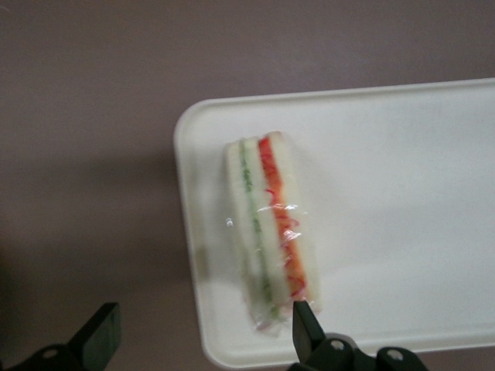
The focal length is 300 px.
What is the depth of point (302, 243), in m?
0.21
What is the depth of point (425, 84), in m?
0.26
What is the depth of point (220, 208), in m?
0.28
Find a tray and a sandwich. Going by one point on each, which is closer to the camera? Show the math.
Tray: pixel (403, 192), depth ≈ 28.3 cm
Sandwich: pixel (270, 233), depth ≈ 20.9 cm
Compare the depths: 20.9 < 28.3
Closer to the camera: sandwich
